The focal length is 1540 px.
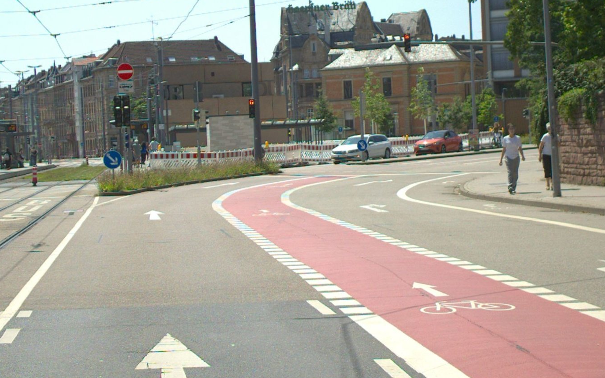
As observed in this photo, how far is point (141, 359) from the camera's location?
10.7 m

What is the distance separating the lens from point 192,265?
19196 mm

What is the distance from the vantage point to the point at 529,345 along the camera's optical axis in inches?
430

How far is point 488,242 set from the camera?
2222 centimetres

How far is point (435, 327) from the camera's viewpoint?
12247 mm

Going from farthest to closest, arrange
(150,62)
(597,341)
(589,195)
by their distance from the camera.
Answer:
(150,62) → (589,195) → (597,341)

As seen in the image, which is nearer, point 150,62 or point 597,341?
point 597,341

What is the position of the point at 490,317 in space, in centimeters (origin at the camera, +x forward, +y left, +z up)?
(1270, -154, -105)

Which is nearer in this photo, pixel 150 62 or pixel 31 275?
pixel 31 275

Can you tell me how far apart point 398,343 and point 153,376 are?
7.07ft

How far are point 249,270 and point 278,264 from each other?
2.37 ft

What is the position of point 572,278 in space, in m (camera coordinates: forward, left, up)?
(16.02, -2.79, -0.92)

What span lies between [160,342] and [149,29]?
4233 cm

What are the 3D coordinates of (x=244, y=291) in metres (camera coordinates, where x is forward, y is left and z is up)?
(15.61, 0.58, -1.03)

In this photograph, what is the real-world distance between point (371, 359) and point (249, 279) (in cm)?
645

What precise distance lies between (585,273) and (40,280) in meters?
6.09

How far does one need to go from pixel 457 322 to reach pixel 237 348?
215 cm

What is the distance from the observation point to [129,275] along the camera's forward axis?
1825 cm

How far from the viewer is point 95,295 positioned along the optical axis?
15.6 meters

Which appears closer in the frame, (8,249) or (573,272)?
(573,272)

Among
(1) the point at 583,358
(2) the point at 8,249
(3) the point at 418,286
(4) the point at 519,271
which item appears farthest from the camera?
(2) the point at 8,249

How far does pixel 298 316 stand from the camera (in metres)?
13.3

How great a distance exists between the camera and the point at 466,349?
1091 centimetres
